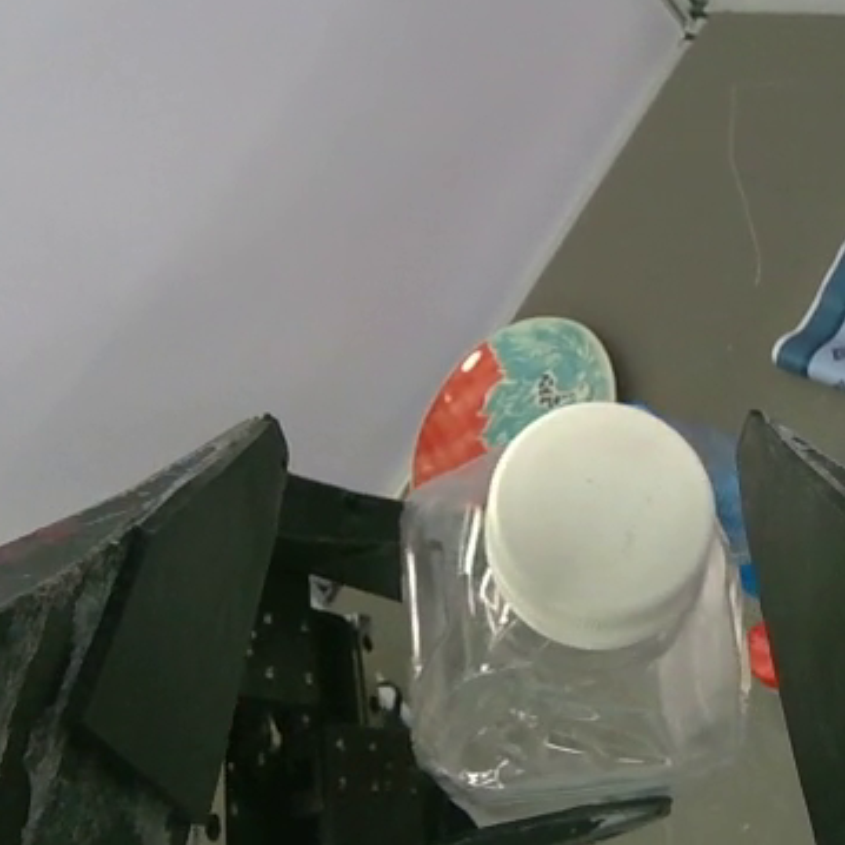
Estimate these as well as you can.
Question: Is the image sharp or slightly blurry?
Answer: Slightly blurry

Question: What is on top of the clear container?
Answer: A round white lid

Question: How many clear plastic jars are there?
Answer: There is one clear plastic jar.

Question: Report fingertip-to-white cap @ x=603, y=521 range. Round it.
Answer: ~3 centimeters

